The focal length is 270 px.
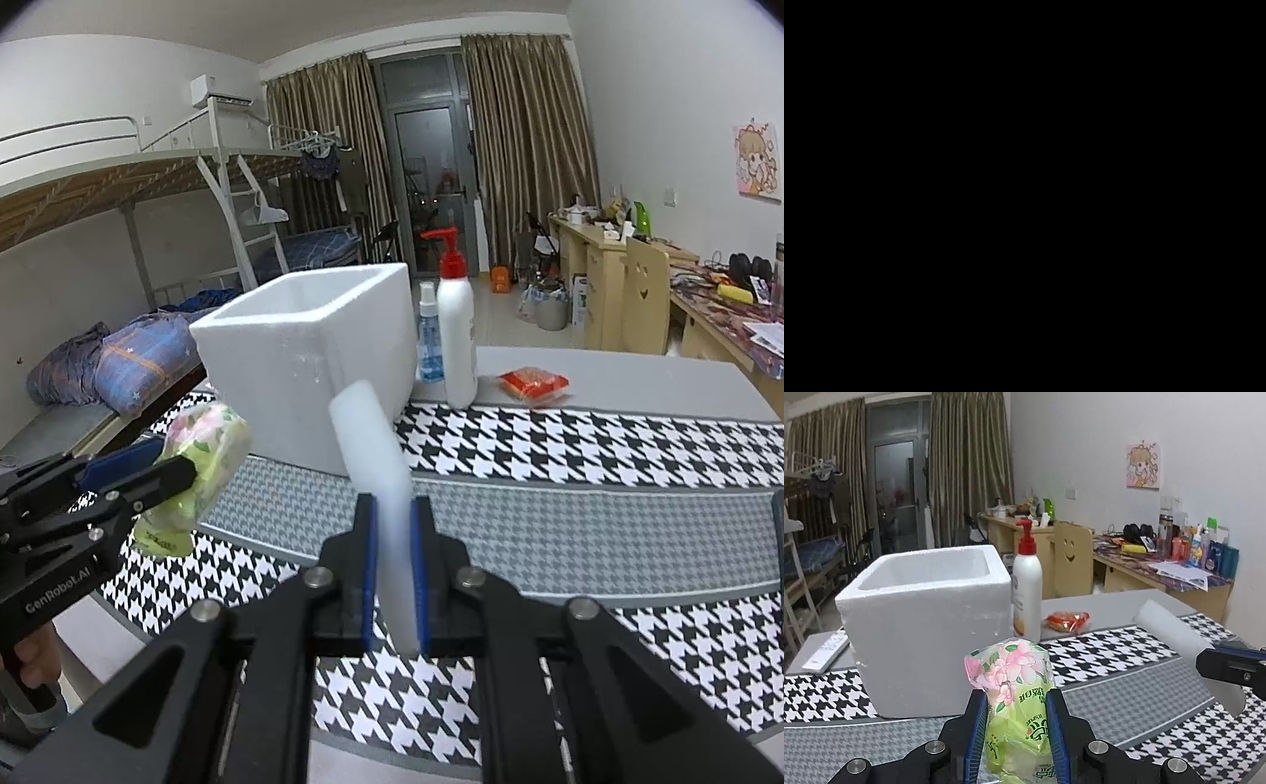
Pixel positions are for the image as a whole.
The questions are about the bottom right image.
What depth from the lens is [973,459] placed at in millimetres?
3415

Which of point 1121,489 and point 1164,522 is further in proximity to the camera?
point 1121,489

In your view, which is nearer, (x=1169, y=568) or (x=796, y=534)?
(x=1169, y=568)

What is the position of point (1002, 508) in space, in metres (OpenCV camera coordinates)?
(-0.240, -0.917, 2.944)

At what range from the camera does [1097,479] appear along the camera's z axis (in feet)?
6.257

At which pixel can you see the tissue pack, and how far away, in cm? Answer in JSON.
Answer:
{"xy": [1020, 725], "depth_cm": 10.2}

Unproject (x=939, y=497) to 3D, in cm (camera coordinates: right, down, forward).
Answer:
(-115.8, -128.9, 340.4)

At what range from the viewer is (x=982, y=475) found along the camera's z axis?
3547mm

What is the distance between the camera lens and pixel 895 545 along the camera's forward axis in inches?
140.61

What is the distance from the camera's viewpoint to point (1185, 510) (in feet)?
3.985

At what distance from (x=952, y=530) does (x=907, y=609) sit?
11.752ft

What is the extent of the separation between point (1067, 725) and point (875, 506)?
4038mm

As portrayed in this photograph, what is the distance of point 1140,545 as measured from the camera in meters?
1.324

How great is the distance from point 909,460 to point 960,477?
2.714ft

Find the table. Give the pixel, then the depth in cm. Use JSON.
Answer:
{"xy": [1121, 686], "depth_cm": 33.1}

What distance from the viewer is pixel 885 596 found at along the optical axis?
0.212 meters

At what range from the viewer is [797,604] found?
1783 millimetres

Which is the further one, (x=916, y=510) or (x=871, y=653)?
(x=916, y=510)

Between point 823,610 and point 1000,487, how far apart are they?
2.827 m
